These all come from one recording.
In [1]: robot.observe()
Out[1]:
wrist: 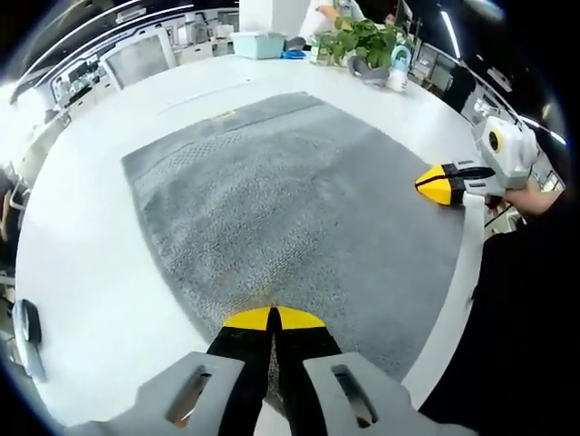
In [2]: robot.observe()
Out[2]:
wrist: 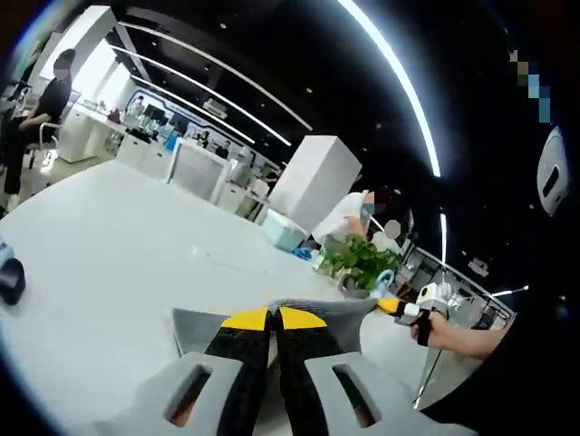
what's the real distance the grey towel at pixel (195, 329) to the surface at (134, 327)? 94 millimeters
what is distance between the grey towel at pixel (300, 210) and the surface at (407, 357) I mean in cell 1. 156 millimeters
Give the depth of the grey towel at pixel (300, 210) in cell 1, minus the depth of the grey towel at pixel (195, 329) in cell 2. -71 millimeters
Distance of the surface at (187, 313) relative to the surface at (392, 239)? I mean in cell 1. 175 millimeters
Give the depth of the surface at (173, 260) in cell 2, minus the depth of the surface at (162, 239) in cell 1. 229 millimeters
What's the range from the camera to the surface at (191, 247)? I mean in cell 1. 133 millimeters
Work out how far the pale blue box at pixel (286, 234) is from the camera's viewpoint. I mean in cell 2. 954 millimeters
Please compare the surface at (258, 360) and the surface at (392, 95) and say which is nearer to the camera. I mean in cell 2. the surface at (258, 360)
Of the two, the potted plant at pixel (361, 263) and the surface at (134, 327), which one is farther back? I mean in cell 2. the potted plant at pixel (361, 263)
